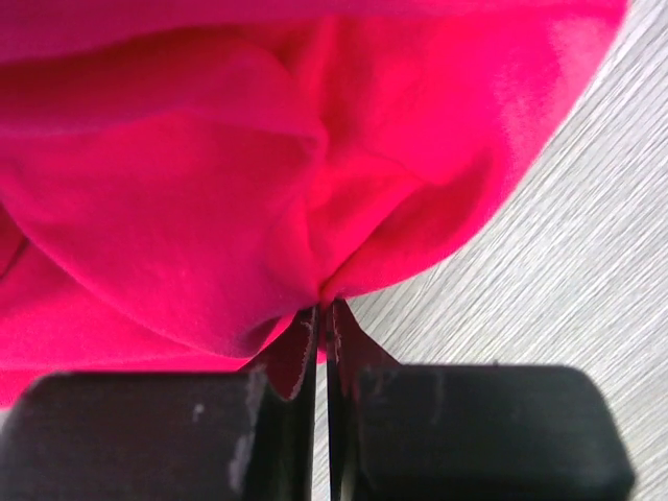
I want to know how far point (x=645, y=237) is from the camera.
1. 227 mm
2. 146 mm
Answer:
2
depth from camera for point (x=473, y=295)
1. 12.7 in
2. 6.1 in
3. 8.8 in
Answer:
2
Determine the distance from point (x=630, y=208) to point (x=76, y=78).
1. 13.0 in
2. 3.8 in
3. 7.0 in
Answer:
3
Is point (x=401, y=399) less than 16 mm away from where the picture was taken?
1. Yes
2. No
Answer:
2
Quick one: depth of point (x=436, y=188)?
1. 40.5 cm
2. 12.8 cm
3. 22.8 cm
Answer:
2
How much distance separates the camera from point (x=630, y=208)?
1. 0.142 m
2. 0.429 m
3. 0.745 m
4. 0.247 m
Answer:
1
